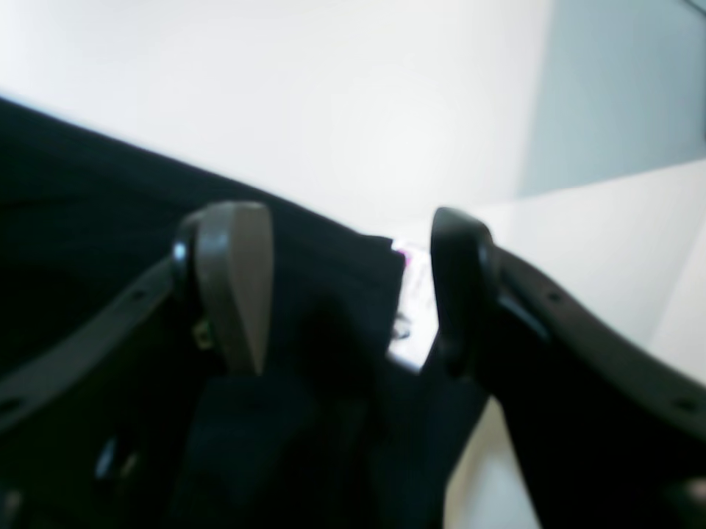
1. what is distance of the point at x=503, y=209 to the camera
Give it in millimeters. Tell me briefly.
Around 215 millimetres.
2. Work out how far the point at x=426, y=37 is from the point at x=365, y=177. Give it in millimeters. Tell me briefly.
That's roughly 89 millimetres.
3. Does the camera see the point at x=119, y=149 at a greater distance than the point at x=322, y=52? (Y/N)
N
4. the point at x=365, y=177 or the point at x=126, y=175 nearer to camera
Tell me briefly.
The point at x=126, y=175, I think.
